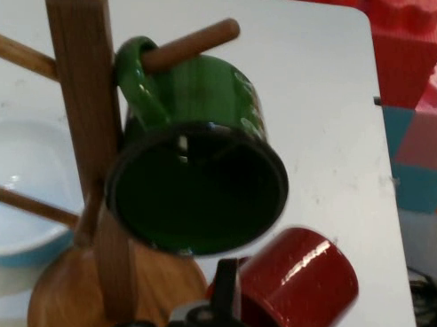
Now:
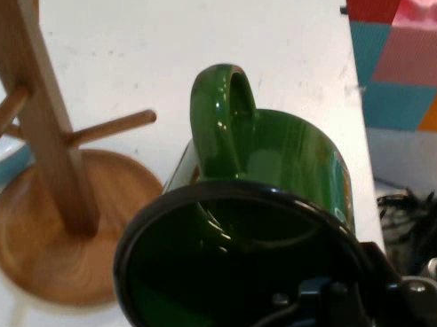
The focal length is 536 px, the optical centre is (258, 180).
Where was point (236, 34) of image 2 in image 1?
[274, 120]
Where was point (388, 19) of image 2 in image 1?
[412, 105]
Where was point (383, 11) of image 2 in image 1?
[407, 97]
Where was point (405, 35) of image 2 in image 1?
[428, 121]
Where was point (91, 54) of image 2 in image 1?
hidden
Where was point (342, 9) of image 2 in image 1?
[376, 100]
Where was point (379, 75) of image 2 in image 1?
[400, 158]
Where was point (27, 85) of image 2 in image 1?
[102, 184]
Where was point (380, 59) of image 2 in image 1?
[402, 143]
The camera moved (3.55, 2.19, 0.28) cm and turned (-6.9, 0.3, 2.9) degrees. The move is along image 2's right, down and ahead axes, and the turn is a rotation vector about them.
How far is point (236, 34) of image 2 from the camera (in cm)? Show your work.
In image 1: (274, 120)
Lens distortion: small
Corrected for the turn = (274, 120) rotated by (6.9, -0.3, -2.9) degrees = (267, 53)
Parallax in x = 267 − 236 = 31 px
Pixels from centre = 267 − 258 = 9 px
Depth = (focal length × move right − pixels from centre × move ahead) / parallax = (536 × 3.55 − 9 × 0.28) / 31 = (1902.8 − 2.52) / 31 = 1900.28 / 31 = 61.3 cm
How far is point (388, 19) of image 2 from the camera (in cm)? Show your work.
In image 1: (412, 105)
Lens distortion: small
Corrected for the turn = (412, 105) rotated by (6.9, -0.3, -2.9) degrees = (407, 30)
Parallax in x = 407 − 388 = 19 px
Pixels from centre = 407 − 258 = 149 px
Depth = (focal length × move right − pixels from centre × move ahead) / parallax = (536 × 3.55 − 149 × 0.28) / 19 = (1902.8 − 41.72) / 19 = 1861.08 / 19 = 98.0 cm
